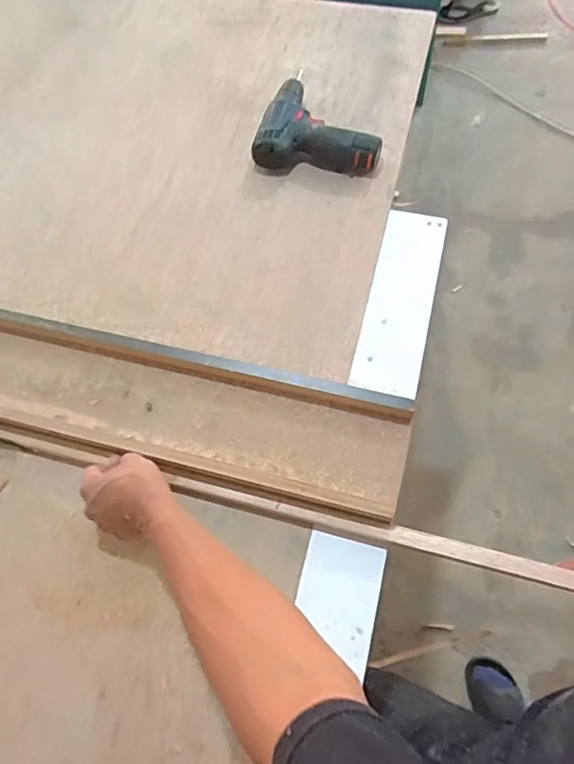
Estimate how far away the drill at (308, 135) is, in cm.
83.9
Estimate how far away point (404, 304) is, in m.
0.730
